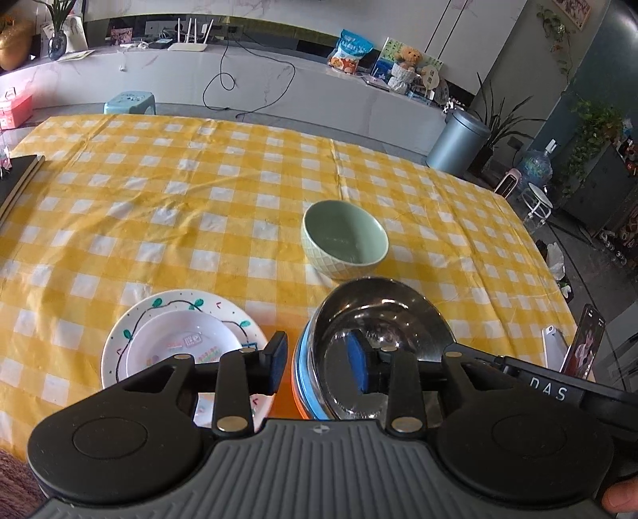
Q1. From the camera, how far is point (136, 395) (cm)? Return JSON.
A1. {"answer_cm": 6.3}

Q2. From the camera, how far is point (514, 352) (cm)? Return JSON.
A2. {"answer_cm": 35.2}

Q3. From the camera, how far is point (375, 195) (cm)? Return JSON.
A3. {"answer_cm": 46.9}

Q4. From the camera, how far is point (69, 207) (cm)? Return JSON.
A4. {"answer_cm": 27.4}

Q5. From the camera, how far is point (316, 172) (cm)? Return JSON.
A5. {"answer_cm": 45.9}

